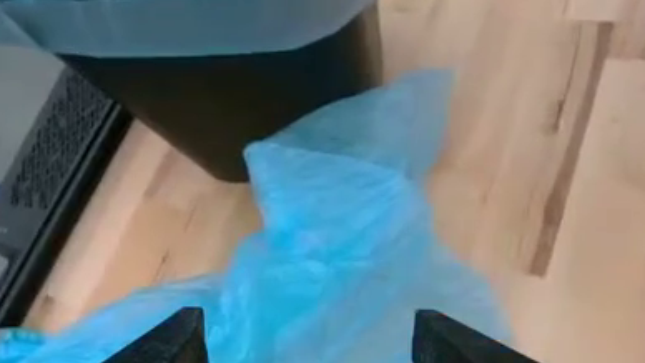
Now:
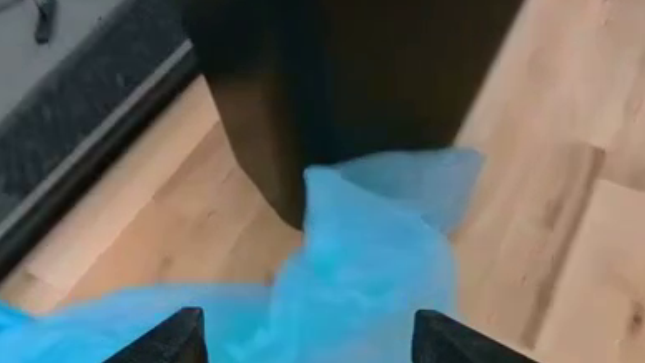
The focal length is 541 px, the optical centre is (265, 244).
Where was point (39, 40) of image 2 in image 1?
hidden
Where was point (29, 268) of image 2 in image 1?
[47, 291]
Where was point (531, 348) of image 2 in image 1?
[542, 274]
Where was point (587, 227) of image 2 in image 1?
[597, 120]
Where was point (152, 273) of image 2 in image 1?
[153, 273]
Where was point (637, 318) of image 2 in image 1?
out of view
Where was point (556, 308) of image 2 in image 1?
[567, 223]
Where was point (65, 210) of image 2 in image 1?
[68, 228]
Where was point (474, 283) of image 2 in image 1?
[473, 215]
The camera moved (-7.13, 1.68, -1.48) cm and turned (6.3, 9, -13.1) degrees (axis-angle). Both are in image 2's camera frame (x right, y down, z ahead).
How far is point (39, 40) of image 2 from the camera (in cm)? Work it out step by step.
In image 1: hidden, so can't triangulate
Depth ≈ 193.9 cm
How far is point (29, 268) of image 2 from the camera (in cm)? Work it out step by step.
In image 1: (47, 291)
Lens distortion: small
Corrected for the turn = (47, 291) rotated by (-6.3, -9, 13.1) degrees = (-75, 292)
Shift in x = -75 − 29 = -104 px
Pixels from centre = -75 − 265 = -340 px
Depth = (focal length × move right − pixels from centre × move ahead) ÷ shift = (541 × (-7.13) − (-340) × (-1.48)) ÷ (-104) = (-3857.33 − 503.2) ÷ (-104) = -4360.53 ÷ (-104) = 41.9 cm
